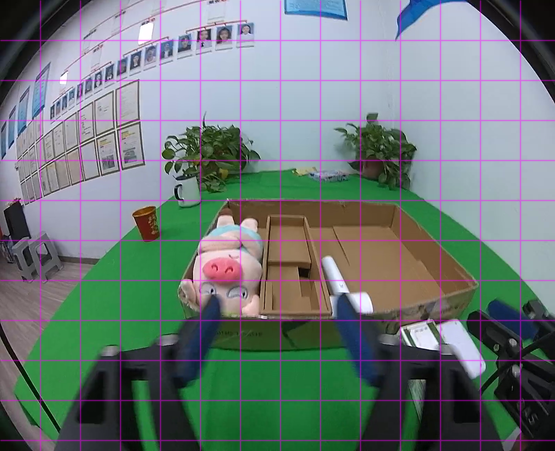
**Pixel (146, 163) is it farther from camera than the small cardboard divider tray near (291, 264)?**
yep

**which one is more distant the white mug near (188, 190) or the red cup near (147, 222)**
white mug

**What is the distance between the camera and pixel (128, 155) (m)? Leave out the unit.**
1.151

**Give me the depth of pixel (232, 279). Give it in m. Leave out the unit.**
0.235

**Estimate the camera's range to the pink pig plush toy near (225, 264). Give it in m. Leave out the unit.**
0.240

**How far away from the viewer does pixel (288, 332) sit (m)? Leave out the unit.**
0.229

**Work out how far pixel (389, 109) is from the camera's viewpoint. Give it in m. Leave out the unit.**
0.988

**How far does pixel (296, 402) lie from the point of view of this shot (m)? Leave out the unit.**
0.187

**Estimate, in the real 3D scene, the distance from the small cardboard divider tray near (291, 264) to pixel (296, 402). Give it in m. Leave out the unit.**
0.215

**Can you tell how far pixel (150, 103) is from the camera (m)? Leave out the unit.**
0.987

